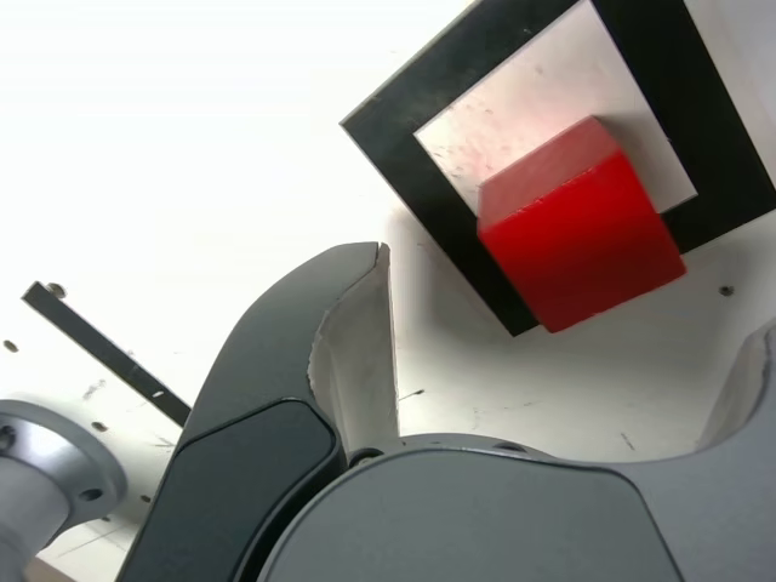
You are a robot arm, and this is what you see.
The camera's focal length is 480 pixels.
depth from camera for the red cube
0.121 m
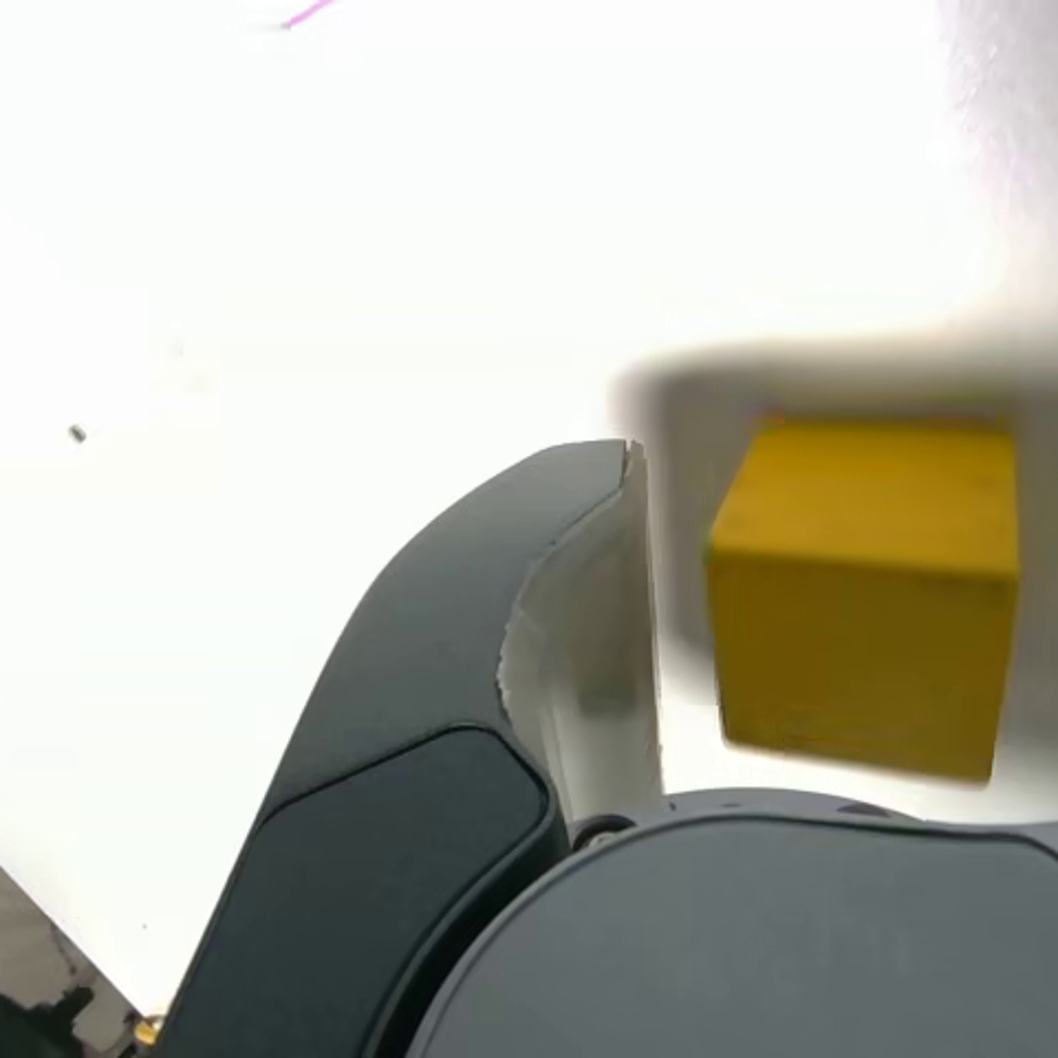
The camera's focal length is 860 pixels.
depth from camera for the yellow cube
0.117 m
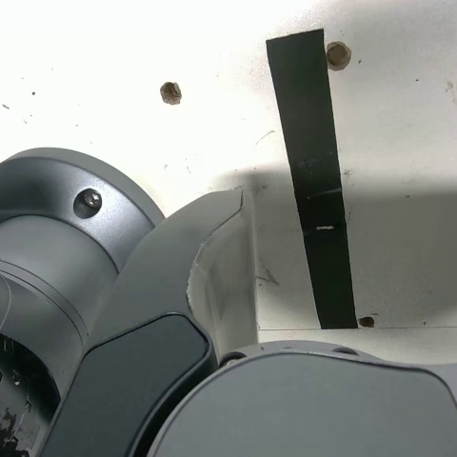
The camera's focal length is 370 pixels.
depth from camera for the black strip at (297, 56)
0.131 m
